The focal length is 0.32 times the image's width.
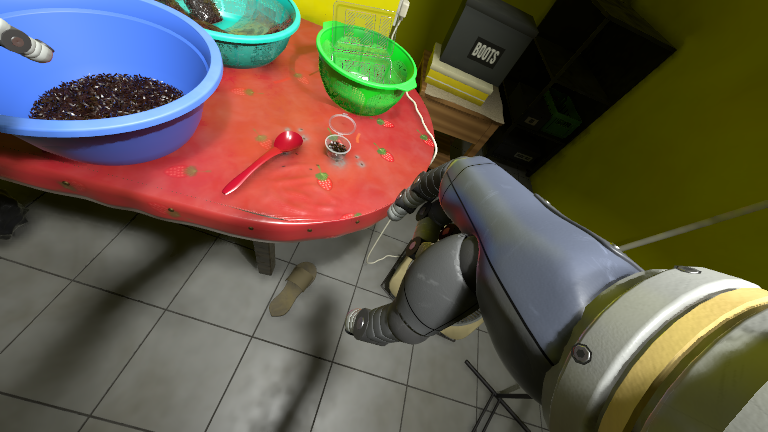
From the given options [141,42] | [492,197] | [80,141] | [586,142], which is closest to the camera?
[492,197]

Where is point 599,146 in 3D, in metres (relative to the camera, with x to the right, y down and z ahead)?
(1.200, -0.387, 1.512)

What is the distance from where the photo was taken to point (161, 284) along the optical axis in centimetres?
95.3

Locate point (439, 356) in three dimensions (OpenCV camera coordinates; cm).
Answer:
(22.9, 58.0, 112.0)

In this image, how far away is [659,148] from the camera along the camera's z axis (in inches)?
47.86

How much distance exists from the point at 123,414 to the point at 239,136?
0.887 m

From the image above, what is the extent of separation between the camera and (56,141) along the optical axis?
317 mm

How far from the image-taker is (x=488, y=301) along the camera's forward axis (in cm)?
8.1

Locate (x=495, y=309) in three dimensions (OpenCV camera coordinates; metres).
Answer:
(0.032, 0.027, 0.077)

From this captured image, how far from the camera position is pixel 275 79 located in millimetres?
613

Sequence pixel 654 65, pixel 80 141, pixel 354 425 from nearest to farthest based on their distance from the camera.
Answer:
pixel 80 141 < pixel 354 425 < pixel 654 65

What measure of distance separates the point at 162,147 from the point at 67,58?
0.228 m

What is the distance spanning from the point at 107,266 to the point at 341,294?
0.812m

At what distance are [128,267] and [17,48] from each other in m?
1.060

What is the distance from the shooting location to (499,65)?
1074mm

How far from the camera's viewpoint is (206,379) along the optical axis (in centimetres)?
85.8

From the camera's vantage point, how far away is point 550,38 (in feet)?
5.726

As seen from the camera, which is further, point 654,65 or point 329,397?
point 654,65

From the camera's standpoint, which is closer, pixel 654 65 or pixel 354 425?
pixel 354 425

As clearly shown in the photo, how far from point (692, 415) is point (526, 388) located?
0.119 ft

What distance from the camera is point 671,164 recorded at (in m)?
1.154

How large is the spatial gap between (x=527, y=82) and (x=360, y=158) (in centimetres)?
198.7

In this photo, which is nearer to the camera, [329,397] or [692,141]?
[329,397]
